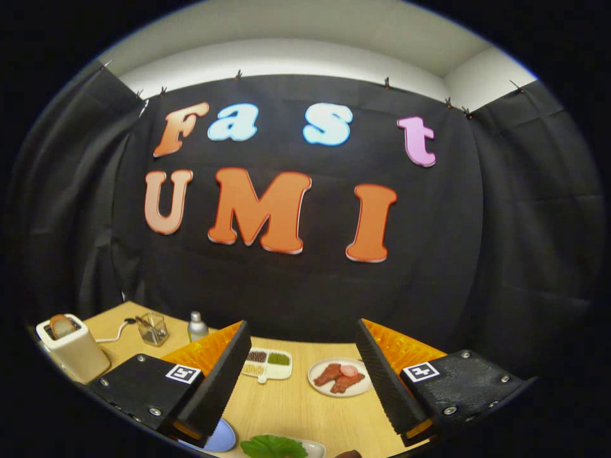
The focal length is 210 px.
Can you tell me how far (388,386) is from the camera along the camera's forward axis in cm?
6.0

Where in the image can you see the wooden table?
(299,407)

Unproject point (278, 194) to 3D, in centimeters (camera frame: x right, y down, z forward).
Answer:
(-9.6, -13.9, 72.7)

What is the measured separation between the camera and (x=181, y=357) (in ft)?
0.241

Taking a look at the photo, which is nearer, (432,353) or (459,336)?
(432,353)

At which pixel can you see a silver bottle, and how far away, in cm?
(197, 326), 46.5 cm

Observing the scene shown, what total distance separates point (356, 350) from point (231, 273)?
1.890 feet

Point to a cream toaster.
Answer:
(73, 350)

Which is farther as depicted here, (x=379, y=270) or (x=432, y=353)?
(x=379, y=270)

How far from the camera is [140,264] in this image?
2.915 ft

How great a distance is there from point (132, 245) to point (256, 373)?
97.9cm

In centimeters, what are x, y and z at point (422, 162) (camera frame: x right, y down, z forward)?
(46.1, -30.8, 69.9)

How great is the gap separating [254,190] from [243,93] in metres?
0.548

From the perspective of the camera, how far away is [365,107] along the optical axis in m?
0.694

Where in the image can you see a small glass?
(153, 328)

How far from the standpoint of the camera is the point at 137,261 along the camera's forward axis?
0.890m

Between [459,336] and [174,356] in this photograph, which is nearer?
[174,356]

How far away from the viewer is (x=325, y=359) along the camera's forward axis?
51.4 centimetres

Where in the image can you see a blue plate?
(221, 437)

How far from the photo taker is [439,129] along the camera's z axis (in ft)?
2.250

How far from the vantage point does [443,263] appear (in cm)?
71.1

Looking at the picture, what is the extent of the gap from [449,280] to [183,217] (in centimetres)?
116.8

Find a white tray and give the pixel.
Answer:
[312, 449]
